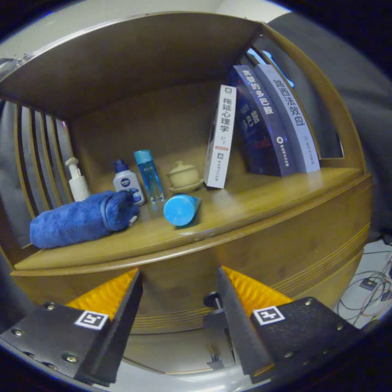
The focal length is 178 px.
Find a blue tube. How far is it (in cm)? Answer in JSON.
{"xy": [182, 209], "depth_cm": 17.3}
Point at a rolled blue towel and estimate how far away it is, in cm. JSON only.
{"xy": [79, 219], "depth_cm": 20.8}
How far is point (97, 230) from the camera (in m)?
0.213
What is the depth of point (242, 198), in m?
0.215
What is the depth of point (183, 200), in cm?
17.2
